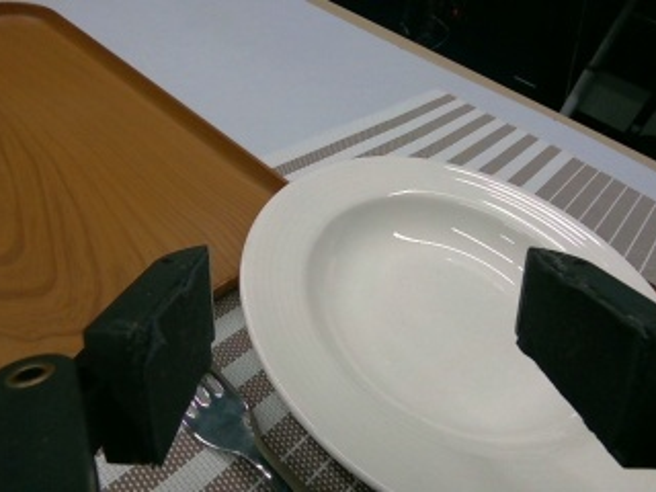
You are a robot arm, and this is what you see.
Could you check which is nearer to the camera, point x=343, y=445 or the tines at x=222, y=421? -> point x=343, y=445
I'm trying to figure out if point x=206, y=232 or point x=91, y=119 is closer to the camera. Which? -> point x=206, y=232
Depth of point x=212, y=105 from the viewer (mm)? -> 356 millimetres
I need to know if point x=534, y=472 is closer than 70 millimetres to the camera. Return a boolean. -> false
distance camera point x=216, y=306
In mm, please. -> 216 millimetres
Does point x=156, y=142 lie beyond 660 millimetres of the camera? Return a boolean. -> false
